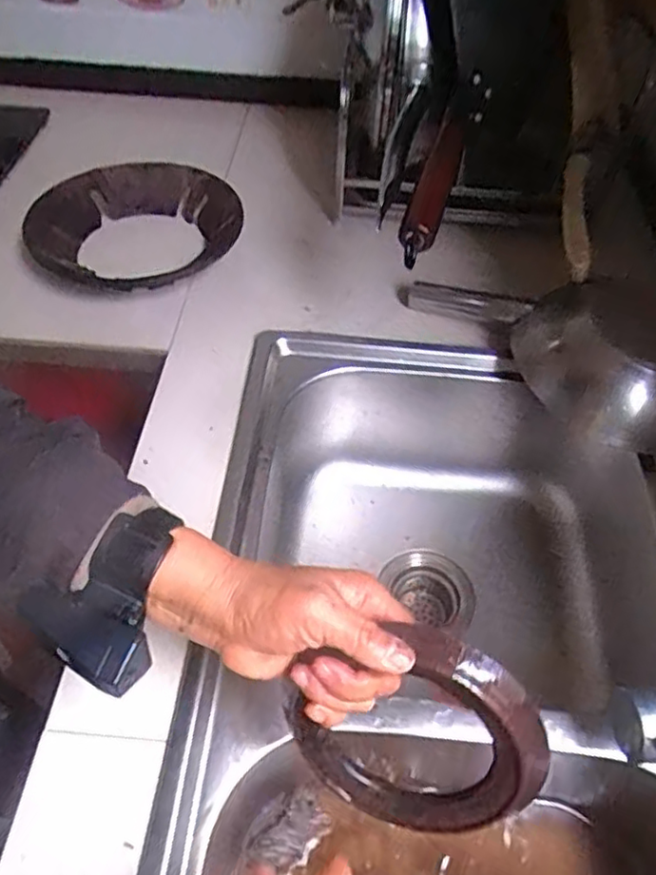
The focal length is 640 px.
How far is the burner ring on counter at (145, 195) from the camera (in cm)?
79.5
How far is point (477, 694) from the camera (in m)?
0.359
